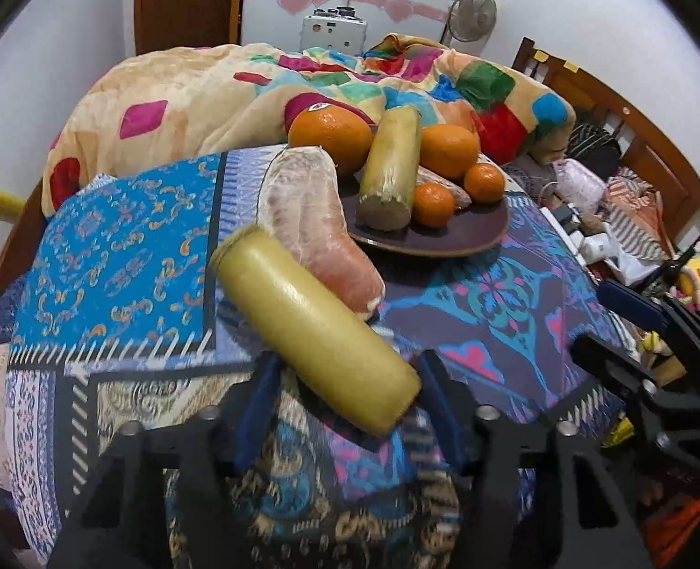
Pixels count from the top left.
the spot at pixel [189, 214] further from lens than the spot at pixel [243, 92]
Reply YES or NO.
NO
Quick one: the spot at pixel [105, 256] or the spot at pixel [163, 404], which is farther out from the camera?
Looks like the spot at pixel [105, 256].
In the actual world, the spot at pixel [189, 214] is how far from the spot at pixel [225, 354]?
Best guess: 12.0 centimetres.
